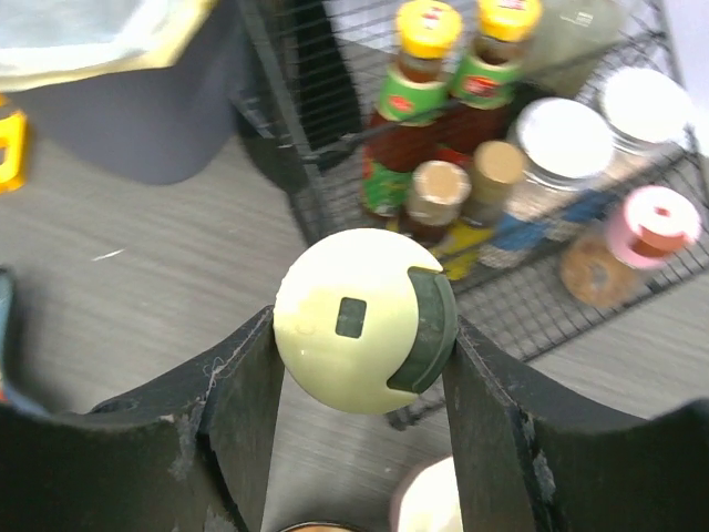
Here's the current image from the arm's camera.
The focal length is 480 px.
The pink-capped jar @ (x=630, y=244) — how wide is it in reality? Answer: 5 cm.
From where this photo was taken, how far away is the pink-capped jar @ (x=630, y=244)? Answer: 32 cm.
